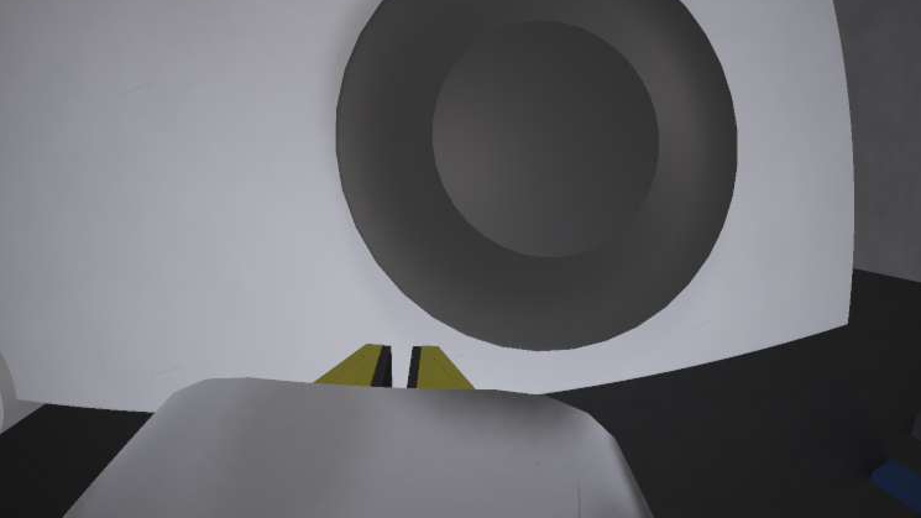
> vertical offset of the plate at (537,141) from the tool axis in the end effector's frame? Roughly is fine.
Up 5 centimeters
> Which way must you shift to be aligned with the plate: left or right?
Right
> Along the tool's pointing axis, how far past the tip is the plate? Roughly is fine.
16 centimeters
